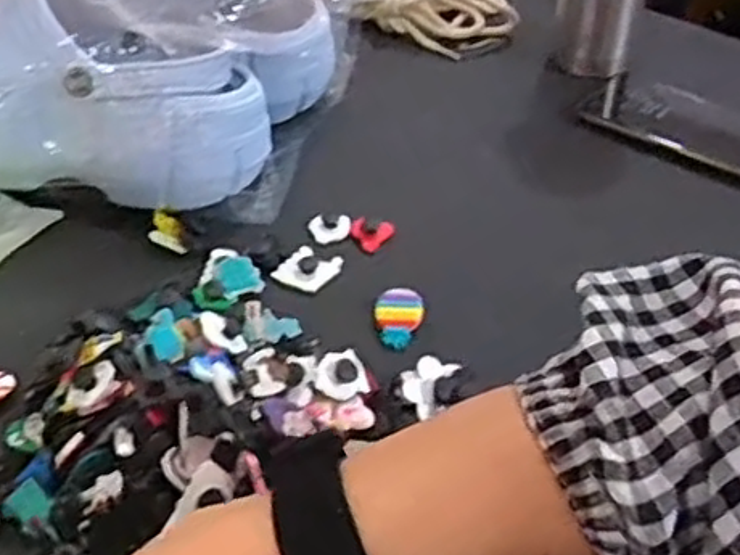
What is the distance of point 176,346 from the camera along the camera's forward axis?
1.462 feet

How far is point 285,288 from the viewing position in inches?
20.20

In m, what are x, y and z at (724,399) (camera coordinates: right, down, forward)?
(0.091, 0.031, 0.246)

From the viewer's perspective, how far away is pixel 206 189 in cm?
52.7

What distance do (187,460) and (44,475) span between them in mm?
68

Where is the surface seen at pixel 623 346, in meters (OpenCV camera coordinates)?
(0.072, 0.019, 0.271)

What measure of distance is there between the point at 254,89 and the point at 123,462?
0.806ft

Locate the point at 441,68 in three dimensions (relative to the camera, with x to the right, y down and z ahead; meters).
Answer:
(0.054, -0.161, 0.702)

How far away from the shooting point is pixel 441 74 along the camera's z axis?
0.693 meters

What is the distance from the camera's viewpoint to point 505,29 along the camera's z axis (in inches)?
29.05

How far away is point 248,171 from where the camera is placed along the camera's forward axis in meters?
0.538

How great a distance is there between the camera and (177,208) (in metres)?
0.532

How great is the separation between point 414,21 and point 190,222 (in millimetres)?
287

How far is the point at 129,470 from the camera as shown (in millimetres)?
376

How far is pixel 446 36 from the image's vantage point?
73.4 centimetres
